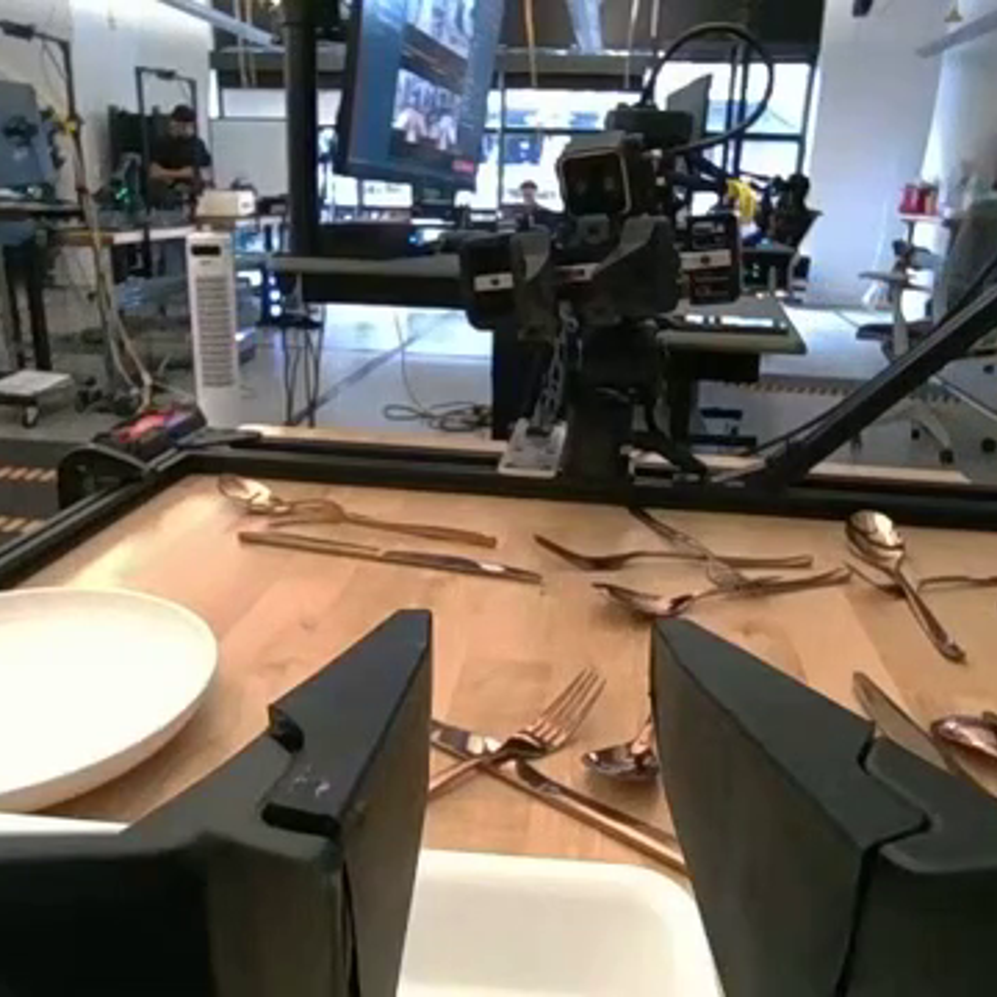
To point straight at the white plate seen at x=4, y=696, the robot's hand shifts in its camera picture down.
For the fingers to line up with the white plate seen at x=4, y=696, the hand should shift 24cm left.
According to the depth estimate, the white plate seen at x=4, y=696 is 43cm from the camera.
